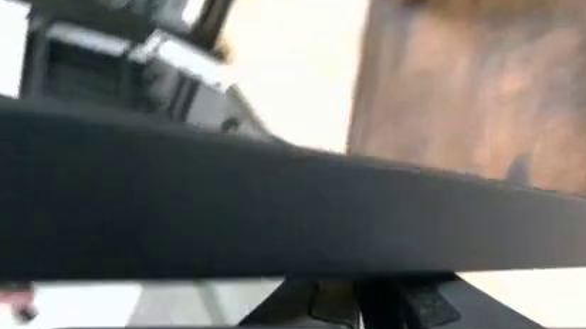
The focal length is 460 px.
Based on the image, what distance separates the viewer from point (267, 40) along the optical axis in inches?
24.51

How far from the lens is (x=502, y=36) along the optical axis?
1.128 ft

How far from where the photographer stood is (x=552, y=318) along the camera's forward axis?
0.957 ft

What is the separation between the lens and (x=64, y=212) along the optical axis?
4.3cm

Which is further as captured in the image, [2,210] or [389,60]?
[389,60]

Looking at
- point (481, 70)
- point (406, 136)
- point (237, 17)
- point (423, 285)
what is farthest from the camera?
point (237, 17)

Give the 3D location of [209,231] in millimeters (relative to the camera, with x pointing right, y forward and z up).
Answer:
(-9, 49, -7)

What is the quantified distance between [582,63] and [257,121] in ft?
1.314

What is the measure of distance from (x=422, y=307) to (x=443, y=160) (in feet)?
1.082

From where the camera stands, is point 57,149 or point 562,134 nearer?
point 57,149

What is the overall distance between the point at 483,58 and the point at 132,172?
36.4 centimetres

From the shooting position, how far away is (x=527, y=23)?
0.329 metres

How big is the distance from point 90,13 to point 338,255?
69.6 cm

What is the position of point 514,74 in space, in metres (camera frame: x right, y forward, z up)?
(0.166, 0.333, 0.067)

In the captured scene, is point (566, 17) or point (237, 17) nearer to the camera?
point (566, 17)

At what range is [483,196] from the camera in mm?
66

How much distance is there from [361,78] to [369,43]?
37 millimetres

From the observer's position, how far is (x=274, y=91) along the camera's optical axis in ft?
1.935

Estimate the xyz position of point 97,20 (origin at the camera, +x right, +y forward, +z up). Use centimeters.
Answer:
(-27.6, 65.5, 20.4)

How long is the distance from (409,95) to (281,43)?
0.776 feet

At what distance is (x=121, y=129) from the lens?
0.140ft

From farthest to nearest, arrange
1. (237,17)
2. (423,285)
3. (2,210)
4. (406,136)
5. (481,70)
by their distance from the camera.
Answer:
1. (237,17)
2. (406,136)
3. (481,70)
4. (423,285)
5. (2,210)

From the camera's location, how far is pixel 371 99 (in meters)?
0.449
